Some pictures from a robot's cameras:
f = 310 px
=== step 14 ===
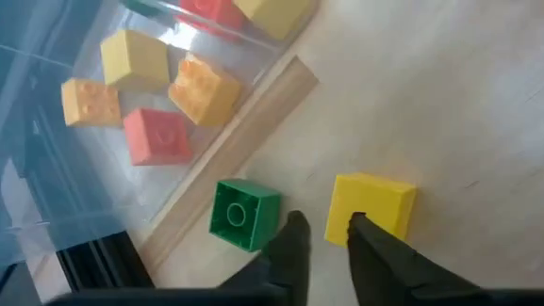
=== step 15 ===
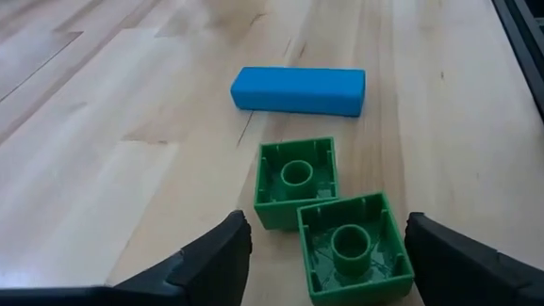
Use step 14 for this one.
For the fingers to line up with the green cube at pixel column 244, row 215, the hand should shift 0.04 metres to the left.
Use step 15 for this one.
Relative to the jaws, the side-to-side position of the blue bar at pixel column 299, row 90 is 0.01 metres to the left.
